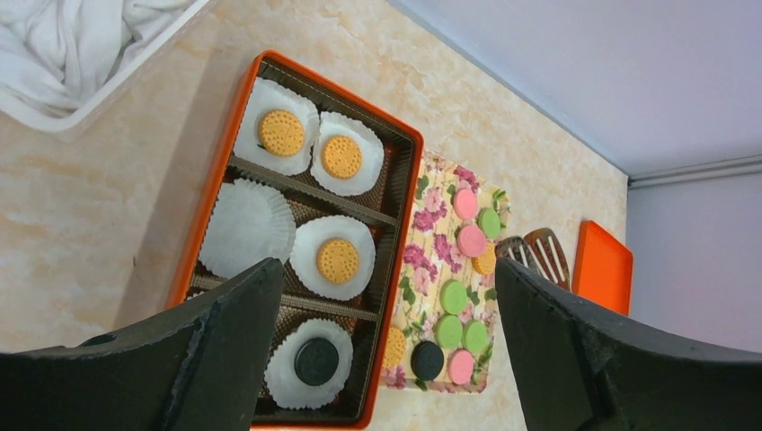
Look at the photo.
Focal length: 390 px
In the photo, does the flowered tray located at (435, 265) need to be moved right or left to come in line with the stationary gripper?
left
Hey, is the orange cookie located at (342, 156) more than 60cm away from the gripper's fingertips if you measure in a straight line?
No.
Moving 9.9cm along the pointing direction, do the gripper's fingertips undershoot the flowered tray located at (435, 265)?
Yes.
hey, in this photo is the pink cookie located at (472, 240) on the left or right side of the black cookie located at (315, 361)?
right
